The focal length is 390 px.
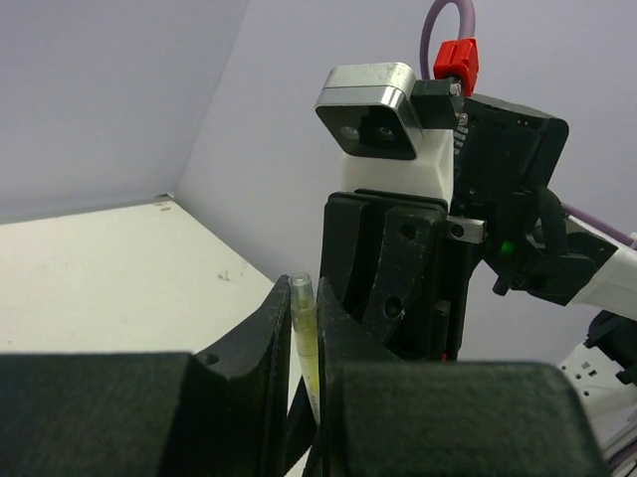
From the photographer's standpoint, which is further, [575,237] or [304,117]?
[304,117]

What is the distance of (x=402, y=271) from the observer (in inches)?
6.43

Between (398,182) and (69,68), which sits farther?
(69,68)

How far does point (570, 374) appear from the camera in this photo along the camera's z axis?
432mm

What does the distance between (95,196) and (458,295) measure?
793 mm

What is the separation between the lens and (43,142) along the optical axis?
0.616 metres

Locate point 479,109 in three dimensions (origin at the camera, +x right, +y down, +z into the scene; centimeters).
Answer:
(8.6, -7.4, 21.6)

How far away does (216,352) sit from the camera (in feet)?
0.266

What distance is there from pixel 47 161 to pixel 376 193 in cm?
67.2

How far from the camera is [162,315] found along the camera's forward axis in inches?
24.11

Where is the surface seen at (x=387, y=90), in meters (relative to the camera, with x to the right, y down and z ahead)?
(0.025, -0.060, 0.153)

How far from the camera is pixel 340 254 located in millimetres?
182

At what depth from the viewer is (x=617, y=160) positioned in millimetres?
595

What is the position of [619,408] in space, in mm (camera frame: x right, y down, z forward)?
(304, 173, 395)

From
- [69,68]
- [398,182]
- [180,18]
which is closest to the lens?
[398,182]

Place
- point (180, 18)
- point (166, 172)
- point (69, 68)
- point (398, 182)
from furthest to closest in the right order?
1. point (166, 172)
2. point (180, 18)
3. point (69, 68)
4. point (398, 182)

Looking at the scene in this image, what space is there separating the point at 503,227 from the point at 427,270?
0.119 metres

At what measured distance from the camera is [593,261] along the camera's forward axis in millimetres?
251

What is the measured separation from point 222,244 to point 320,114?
2.421ft

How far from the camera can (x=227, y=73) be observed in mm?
856

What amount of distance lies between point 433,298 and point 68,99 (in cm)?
67.3

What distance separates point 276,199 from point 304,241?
11.4 cm
